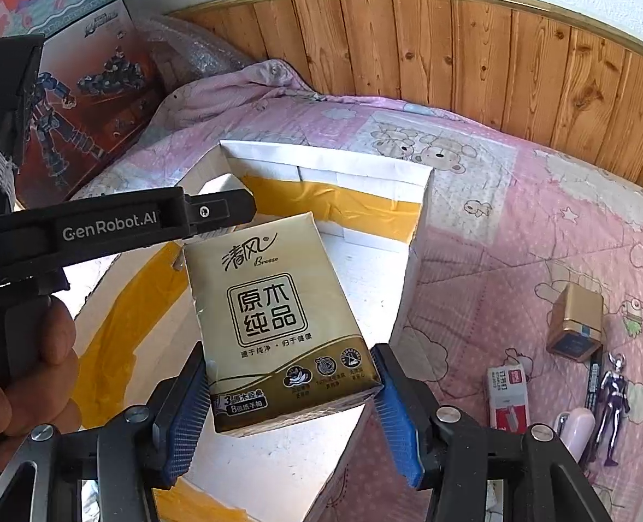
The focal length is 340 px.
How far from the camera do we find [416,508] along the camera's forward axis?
0.208 metres

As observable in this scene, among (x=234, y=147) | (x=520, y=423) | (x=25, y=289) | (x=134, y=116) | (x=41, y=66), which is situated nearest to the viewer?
(x=25, y=289)

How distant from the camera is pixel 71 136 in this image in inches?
20.72

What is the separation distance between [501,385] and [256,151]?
320mm

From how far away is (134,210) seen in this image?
0.104 metres

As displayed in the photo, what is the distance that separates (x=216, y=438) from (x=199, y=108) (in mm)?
604

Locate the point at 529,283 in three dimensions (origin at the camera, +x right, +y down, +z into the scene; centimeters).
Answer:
(22.4, 2.4, 31.1)

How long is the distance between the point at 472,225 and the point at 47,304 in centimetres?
39.6

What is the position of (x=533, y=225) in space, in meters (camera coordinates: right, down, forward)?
(0.262, -0.043, 0.354)

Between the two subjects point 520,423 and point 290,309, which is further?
point 520,423

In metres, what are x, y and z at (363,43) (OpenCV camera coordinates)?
(0.080, -0.369, 0.487)

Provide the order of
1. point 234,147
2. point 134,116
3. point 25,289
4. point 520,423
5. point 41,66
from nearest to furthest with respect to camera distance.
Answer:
1. point 25,289
2. point 520,423
3. point 234,147
4. point 41,66
5. point 134,116

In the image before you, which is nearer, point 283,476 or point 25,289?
point 25,289

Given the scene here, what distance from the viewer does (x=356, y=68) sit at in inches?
21.02

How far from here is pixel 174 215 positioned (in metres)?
0.119

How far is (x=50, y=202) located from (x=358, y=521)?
75.0cm

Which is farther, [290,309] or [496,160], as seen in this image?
[496,160]

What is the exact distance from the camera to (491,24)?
35.1cm

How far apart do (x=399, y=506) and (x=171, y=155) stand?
2.082 feet

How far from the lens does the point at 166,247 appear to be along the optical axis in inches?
11.94

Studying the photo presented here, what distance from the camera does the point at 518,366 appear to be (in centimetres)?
25.1

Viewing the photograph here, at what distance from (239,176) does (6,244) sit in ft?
1.053

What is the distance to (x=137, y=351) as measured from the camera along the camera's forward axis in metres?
0.294
